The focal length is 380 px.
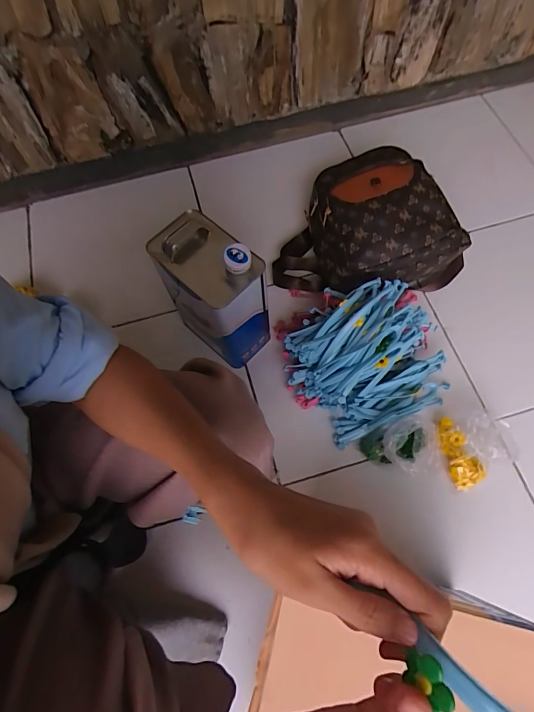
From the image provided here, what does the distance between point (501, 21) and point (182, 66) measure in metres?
0.71

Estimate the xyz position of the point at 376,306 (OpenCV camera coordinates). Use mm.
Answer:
(182, -83, 634)

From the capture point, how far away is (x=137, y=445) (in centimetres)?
29.5

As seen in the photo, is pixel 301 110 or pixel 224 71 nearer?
pixel 224 71

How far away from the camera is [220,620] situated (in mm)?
570

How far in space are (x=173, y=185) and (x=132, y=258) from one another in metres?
0.21

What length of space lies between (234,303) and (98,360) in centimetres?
26.9

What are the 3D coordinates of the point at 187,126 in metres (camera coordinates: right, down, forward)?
(-0.175, -0.503, 0.835)

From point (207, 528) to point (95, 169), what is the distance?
31.04 inches

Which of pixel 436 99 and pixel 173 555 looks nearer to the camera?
pixel 173 555

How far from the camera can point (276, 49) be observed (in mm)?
757

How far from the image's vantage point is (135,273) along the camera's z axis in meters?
0.99

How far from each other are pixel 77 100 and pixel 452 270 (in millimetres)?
802

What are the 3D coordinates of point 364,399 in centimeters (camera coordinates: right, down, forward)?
(17.0, 7.6, 66.8)

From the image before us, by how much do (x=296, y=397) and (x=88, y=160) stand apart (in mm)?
684

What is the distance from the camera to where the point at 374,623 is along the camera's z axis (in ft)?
0.58

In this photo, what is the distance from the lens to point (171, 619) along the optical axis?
561 mm

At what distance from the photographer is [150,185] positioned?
0.90 m

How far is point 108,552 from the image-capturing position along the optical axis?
23.47 inches

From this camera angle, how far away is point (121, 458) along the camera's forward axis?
0.34 metres

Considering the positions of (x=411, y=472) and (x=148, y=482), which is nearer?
(x=148, y=482)

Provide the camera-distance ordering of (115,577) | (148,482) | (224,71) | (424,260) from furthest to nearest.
(224,71) → (424,260) → (115,577) → (148,482)

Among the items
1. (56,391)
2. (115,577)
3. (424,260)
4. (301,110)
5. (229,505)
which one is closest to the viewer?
(229,505)
